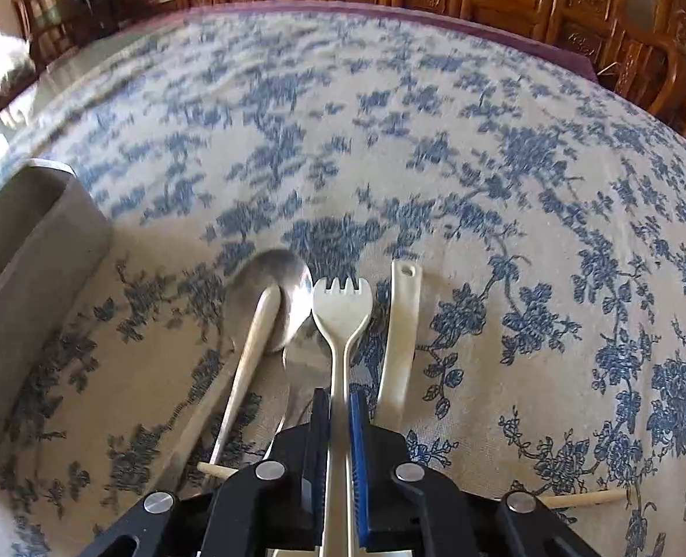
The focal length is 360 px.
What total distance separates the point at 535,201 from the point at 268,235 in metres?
0.17

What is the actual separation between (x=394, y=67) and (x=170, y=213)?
0.884ft

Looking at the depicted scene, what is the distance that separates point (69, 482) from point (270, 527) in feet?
0.47

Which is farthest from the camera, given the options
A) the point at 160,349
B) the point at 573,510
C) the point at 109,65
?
the point at 109,65

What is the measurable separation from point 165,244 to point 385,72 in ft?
0.88

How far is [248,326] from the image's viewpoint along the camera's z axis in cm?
16.1

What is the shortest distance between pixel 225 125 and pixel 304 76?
10.6 cm

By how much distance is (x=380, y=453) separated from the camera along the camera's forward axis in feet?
0.28

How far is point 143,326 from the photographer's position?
16.7 cm

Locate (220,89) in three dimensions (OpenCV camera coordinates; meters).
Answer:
(-0.122, -0.196, 0.313)

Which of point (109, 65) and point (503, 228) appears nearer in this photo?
point (503, 228)

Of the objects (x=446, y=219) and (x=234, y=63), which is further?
(x=234, y=63)

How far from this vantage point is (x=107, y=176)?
0.805 feet

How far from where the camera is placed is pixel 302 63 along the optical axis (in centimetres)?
33.8

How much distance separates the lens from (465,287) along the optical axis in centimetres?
17.7

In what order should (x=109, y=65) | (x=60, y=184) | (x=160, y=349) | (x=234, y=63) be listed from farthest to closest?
1. (x=109, y=65)
2. (x=234, y=63)
3. (x=60, y=184)
4. (x=160, y=349)

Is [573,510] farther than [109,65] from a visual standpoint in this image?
No

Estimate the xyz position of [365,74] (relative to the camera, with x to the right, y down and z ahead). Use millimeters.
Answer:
(22, -206, 316)

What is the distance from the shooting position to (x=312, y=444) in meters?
0.09

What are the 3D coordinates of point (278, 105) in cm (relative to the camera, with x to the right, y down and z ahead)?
(-5.5, -15.0, 28.1)

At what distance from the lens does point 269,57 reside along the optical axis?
35.6cm

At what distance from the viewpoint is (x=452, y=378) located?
150mm

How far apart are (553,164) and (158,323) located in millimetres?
296
